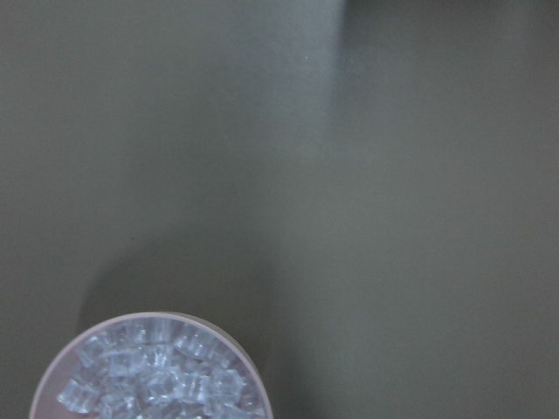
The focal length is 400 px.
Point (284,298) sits 41.5 cm from the camera.
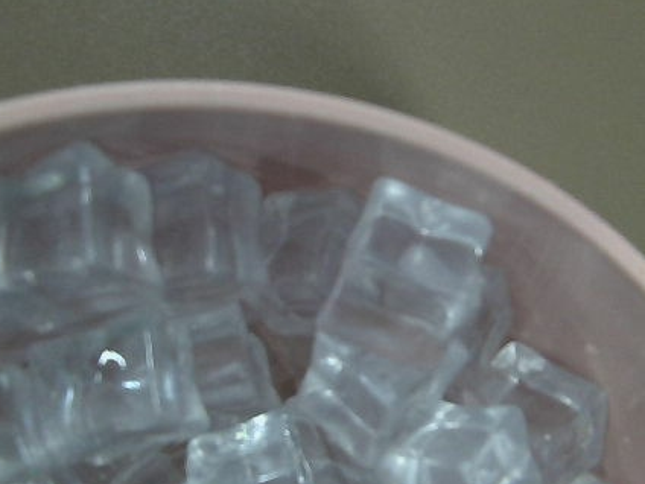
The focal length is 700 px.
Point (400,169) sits 11.7 cm from the camera.
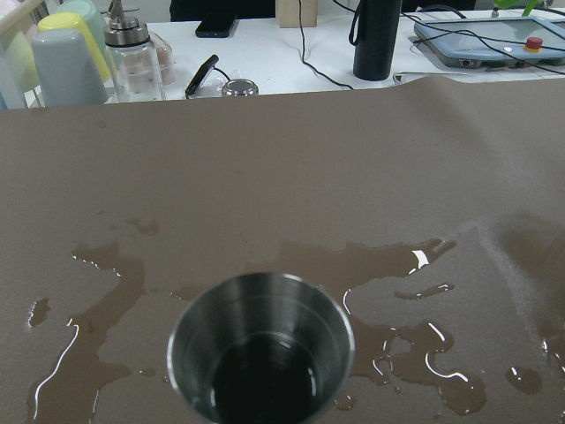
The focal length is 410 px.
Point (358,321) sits 24.7 cm from the camera.
